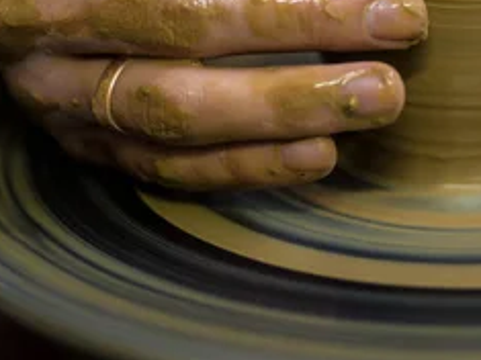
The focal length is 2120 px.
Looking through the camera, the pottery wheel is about 53 cm away.
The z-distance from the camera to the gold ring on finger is 54 cm.
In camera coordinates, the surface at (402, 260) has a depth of 53 cm.
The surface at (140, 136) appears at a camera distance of 55 cm.
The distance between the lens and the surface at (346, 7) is 52 cm.
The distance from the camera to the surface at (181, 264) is 53 cm.
